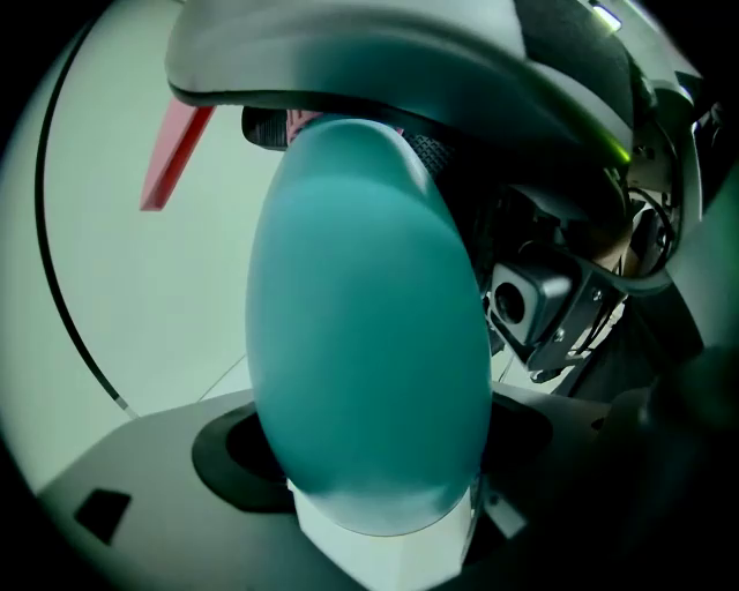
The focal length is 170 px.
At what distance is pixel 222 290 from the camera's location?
82.8 cm

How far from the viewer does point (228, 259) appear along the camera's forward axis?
2.756 ft

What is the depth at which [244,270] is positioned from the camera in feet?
3.153

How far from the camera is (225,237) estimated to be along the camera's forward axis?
796 mm

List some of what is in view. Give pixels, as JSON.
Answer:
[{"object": "spray bottle", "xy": [363, 346]}]

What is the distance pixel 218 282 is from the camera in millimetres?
802

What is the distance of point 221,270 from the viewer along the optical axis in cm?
80.5

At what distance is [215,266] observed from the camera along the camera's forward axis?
76.5 centimetres

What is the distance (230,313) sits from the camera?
902 millimetres
